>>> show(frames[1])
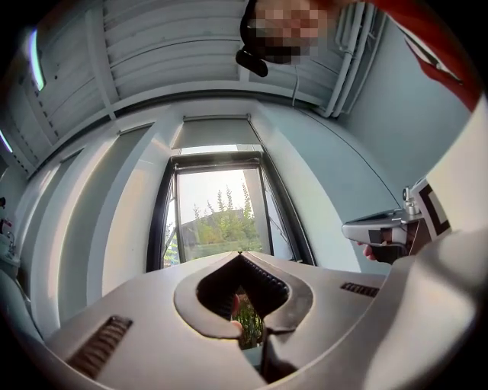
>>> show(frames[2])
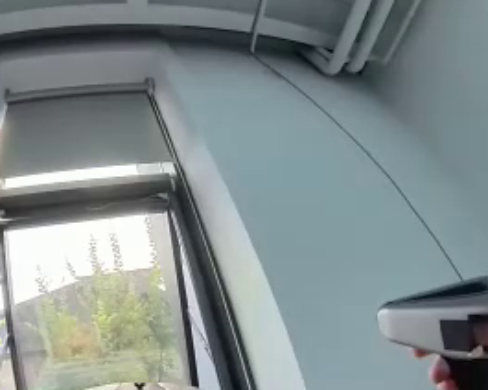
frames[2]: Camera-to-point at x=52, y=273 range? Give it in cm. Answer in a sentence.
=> Along the camera's viewing axis, the point at x=52, y=273 is 80.0 cm out.
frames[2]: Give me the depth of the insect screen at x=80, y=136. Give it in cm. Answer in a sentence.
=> The insect screen at x=80, y=136 has a depth from the camera of 100.9 cm.
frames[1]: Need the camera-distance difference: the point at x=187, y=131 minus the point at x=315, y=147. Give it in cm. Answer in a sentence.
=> Depth-wise, the point at x=187, y=131 exceeds the point at x=315, y=147 by 34.5 cm.
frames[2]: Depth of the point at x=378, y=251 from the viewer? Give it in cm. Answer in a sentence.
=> Relative to the camera, the point at x=378, y=251 sits at a depth of 81.9 cm.
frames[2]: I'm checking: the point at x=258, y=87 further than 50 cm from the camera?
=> yes
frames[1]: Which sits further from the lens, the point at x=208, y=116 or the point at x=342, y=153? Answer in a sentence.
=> Of the point at x=342, y=153 and the point at x=208, y=116, the camera is farther from the point at x=208, y=116.
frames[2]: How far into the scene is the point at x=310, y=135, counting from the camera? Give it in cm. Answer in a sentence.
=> The range from the camera to the point at x=310, y=135 is 112.5 cm.
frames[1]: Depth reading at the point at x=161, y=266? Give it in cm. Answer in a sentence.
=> The camera is separated from the point at x=161, y=266 by 42.4 cm.
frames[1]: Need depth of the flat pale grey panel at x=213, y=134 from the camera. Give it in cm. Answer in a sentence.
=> The flat pale grey panel at x=213, y=134 appears at a camera distance of 92.2 cm.
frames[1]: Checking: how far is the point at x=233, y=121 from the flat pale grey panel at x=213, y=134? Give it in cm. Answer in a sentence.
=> The distance separating the point at x=233, y=121 and the flat pale grey panel at x=213, y=134 is roughly 36.1 cm.
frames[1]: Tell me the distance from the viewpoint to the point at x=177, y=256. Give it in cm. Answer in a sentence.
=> The camera sees the point at x=177, y=256 at a depth of 69.3 cm.
